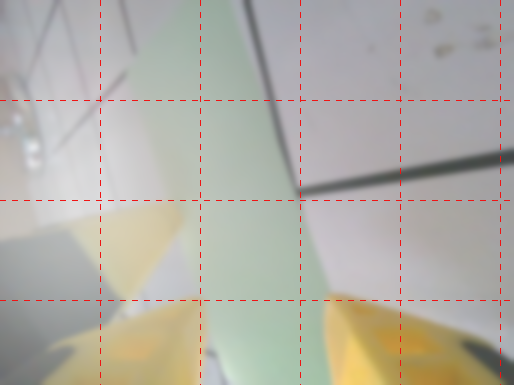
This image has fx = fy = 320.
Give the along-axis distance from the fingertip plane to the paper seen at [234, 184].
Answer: 7.7 cm
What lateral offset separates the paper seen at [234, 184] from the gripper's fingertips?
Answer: 1.4 cm to the left
